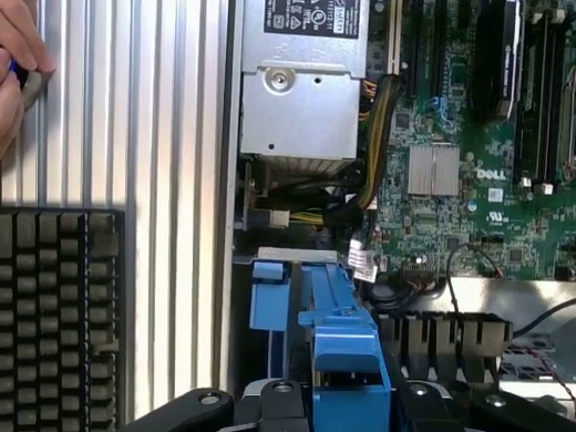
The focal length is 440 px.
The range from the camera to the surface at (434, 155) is 14.7 inches.
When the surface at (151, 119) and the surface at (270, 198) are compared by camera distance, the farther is the surface at (151, 119).
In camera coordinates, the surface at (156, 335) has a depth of 16.3 inches.
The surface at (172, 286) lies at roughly 16.2 inches from the camera.
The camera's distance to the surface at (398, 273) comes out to 15.2 inches.
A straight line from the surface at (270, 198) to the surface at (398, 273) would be 5.7 inches long.
